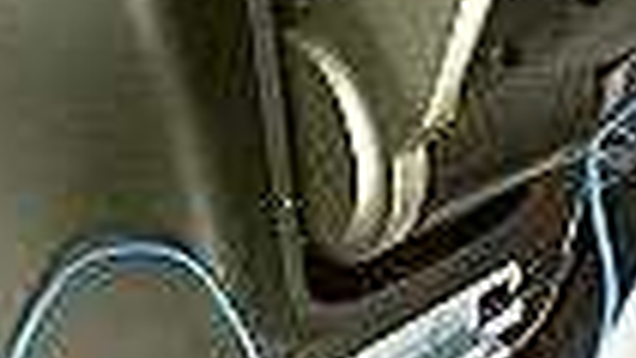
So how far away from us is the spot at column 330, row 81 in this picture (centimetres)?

22

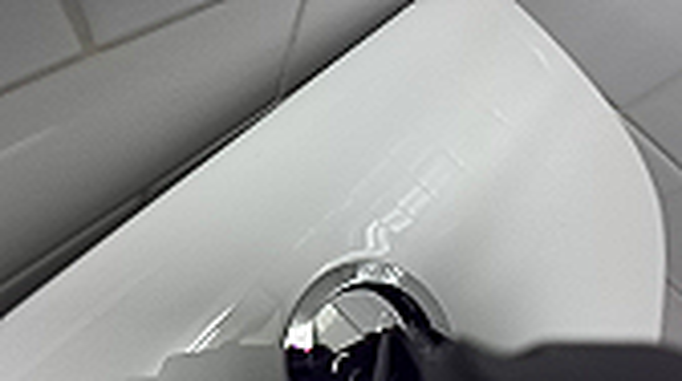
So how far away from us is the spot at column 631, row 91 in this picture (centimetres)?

25

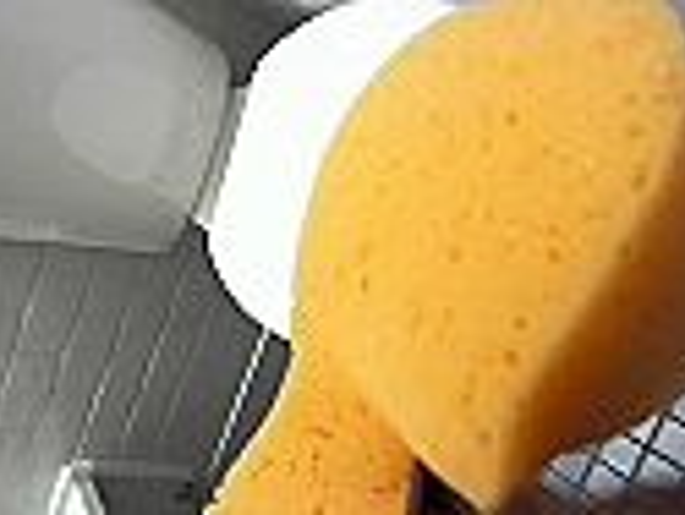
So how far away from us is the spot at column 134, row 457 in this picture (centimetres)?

106

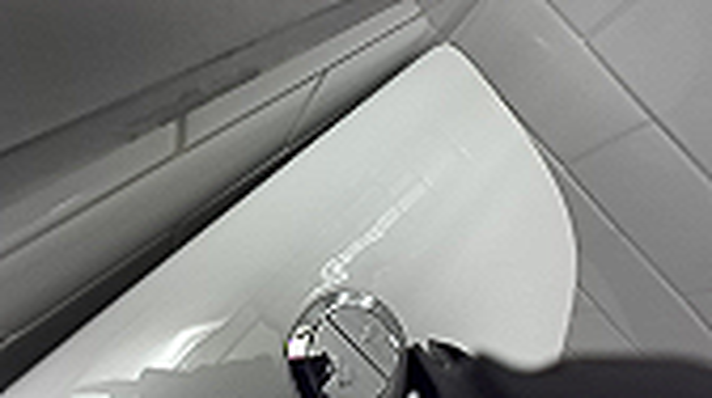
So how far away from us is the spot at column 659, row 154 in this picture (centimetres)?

28

